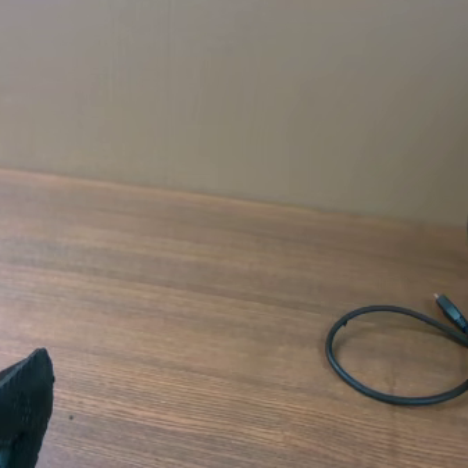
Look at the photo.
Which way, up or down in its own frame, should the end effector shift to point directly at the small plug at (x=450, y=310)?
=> You'd move down.
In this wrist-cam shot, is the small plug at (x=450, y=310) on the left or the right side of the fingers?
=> Right, no doubt.
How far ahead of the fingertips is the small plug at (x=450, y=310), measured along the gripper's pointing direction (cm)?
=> Looks like 27.6 cm.
